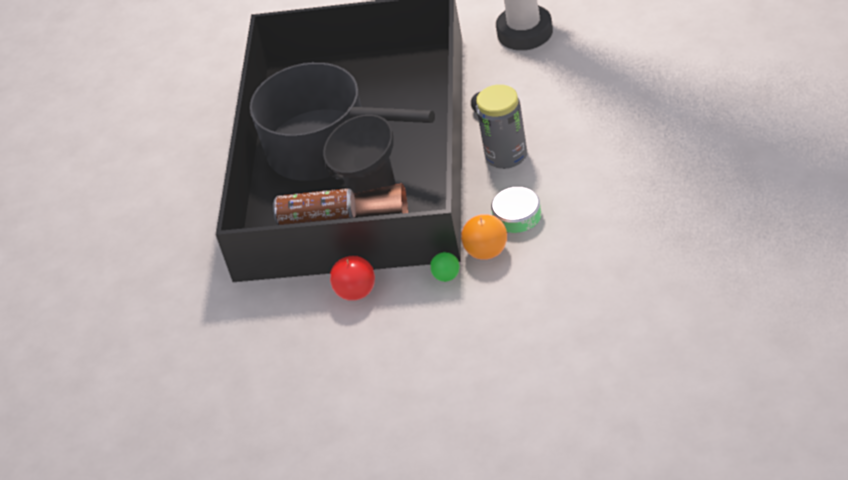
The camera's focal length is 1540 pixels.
The depth of the can seen at (517, 209) is 264 centimeters.
The distance from the camera to the pot seen at (311, 110) comes out to 295 centimeters.
Measured from the camera, the jar seen at (501, 126) is 269 centimeters away.
Relative to the camera, the spot at (400, 81) sits at a depth of 298 centimeters.
The vector from the spot at (179, 261) to the pot seen at (311, 110) has a length of 42 centimeters.
The can seen at (517, 209) and the jar seen at (501, 126) are 15 centimeters apart.
